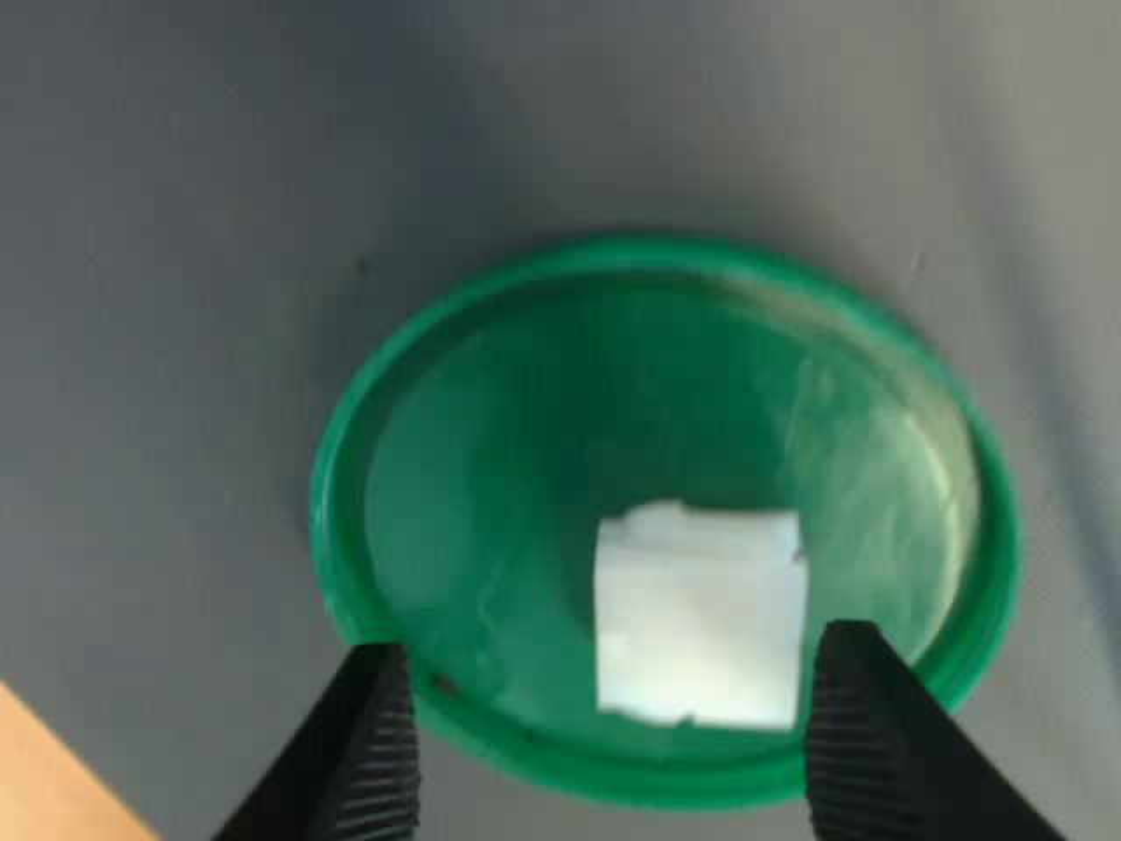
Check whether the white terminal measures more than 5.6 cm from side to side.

nope

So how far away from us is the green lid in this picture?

approx. 14.4 cm

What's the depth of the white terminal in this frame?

approx. 14.3 cm

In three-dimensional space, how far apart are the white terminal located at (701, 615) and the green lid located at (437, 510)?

approx. 3.8 cm

